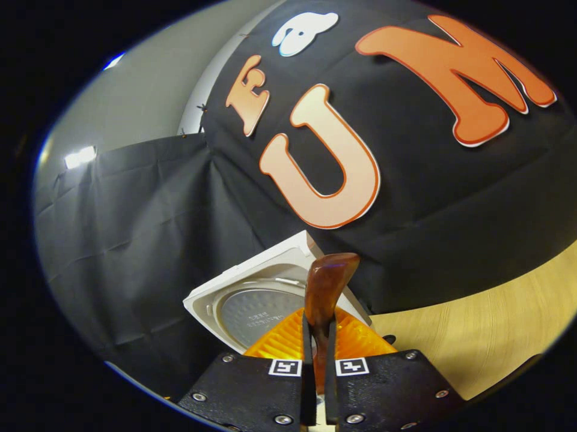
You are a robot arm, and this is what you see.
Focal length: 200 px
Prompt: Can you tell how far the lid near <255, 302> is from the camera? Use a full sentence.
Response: The camera is separated from the lid near <255, 302> by 0.197 m.

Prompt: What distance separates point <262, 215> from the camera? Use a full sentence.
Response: Relative to the camera, point <262, 215> sits at a depth of 0.669 m.

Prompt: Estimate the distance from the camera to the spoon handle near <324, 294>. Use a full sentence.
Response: The spoon handle near <324, 294> lies at roughly 0.098 m from the camera.

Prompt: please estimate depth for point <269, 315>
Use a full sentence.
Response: Relative to the camera, point <269, 315> sits at a depth of 0.197 m.

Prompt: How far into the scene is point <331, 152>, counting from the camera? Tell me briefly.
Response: The picture puts point <331, 152> at a depth of 0.378 m.

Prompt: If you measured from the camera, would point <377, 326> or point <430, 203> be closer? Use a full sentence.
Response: Between point <430, 203> and point <377, 326>, the nearer to the camera turns out to be point <430, 203>.

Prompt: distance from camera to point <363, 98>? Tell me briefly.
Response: Point <363, 98> is at a depth of 0.271 m.

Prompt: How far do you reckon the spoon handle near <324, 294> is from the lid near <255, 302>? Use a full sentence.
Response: Measured in 3D, the distance from the spoon handle near <324, 294> to the lid near <255, 302> is 0.131 m.

